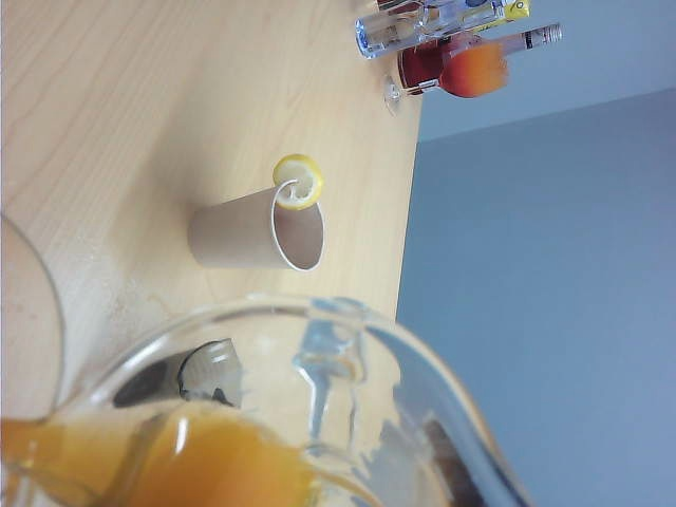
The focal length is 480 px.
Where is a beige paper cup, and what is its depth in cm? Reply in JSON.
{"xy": [247, 231], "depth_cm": 35.7}
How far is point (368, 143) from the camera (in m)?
0.76
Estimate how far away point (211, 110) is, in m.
0.44
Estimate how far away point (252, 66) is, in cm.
50.1
